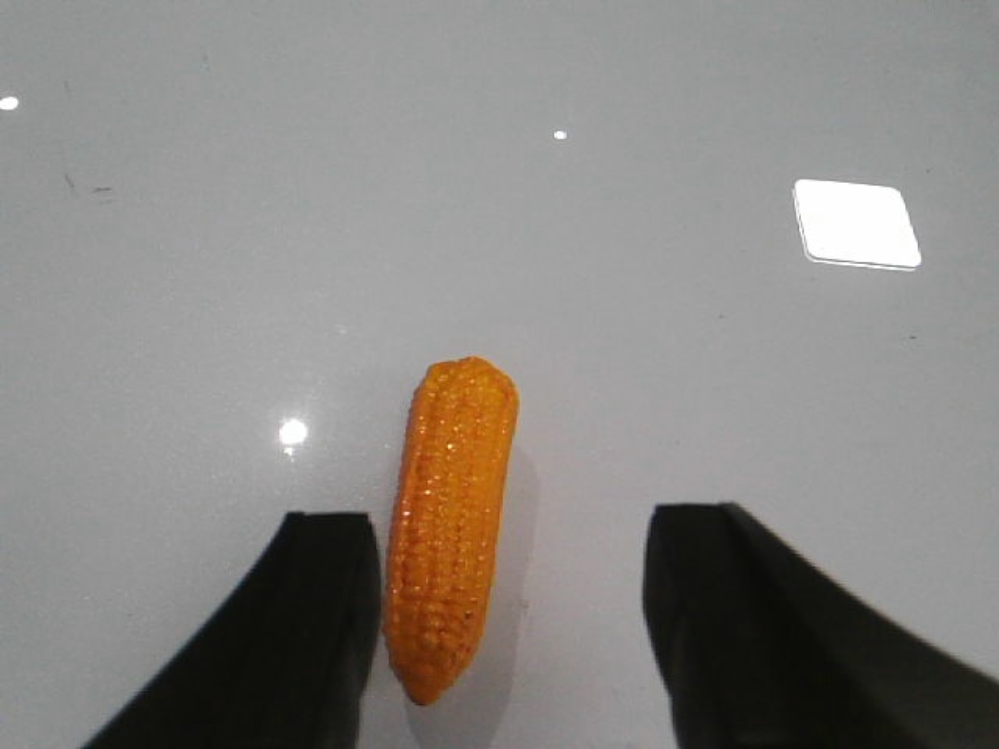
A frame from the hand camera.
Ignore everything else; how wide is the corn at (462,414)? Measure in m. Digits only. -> 0.039
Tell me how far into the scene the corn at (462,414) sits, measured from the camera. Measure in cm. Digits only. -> 30.9
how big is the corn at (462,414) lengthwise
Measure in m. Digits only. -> 0.134
